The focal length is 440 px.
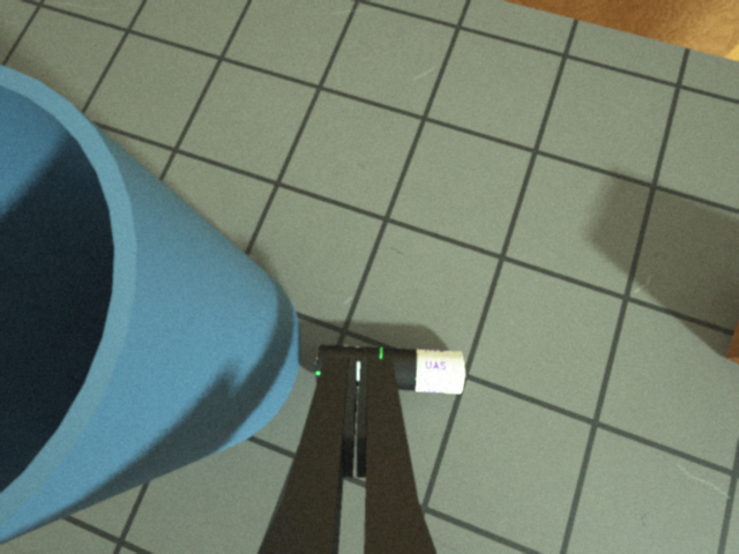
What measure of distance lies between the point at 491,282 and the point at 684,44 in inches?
23.60

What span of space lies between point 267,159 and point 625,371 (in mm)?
159

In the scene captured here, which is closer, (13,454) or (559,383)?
(13,454)

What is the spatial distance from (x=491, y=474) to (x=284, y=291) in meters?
0.10

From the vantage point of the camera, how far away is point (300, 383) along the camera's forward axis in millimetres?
162

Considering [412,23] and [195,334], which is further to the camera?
[412,23]

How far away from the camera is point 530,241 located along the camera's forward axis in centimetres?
17.0

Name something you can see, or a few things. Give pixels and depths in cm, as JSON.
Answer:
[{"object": "mug", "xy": [164, 327], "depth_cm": 6.5}, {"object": "battery", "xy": [409, 366], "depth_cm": 14.8}]

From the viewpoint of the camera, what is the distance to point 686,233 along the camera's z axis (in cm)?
16.8

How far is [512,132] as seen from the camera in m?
0.18

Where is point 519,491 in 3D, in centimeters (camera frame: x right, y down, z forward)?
(5.1, 7.3, 15.1)

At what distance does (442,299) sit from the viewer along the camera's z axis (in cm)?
16.7

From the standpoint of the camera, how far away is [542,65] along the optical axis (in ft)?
0.61

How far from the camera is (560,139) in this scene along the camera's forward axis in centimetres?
17.9

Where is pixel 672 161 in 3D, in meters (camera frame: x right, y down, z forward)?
(0.120, -0.046, 0.175)

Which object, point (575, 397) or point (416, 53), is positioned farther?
point (416, 53)

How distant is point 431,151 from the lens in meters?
0.18
